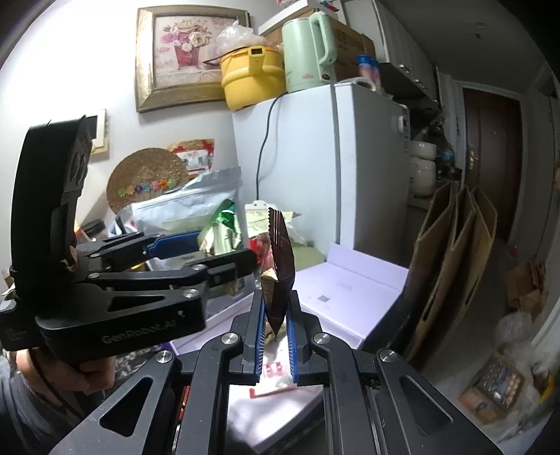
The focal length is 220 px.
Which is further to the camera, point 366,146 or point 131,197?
point 131,197

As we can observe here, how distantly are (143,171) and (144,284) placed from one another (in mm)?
558

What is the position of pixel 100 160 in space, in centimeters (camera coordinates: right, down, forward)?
(-59.3, -26.7, 51.7)

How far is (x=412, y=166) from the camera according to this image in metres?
0.889

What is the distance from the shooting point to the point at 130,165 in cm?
46.7

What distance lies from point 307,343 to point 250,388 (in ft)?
0.902

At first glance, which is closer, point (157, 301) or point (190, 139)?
point (157, 301)

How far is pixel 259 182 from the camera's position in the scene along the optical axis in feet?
2.361

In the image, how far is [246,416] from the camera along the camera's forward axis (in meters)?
0.229

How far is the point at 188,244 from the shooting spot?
0.172 m

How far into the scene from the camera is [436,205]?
59.5 centimetres

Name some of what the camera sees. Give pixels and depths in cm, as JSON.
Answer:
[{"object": "white open box", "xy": [350, 291], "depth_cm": 41.7}, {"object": "dark red chocolate pouch", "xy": [280, 266], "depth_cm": 9.4}]

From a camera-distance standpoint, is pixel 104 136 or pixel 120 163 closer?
pixel 120 163

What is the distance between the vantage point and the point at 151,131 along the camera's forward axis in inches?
23.80

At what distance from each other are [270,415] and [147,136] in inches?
33.17

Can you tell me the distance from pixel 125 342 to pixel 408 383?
0.104 m

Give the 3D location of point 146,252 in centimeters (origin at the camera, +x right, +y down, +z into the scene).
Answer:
(-10.2, 1.1, 14.9)

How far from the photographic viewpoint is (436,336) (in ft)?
1.746
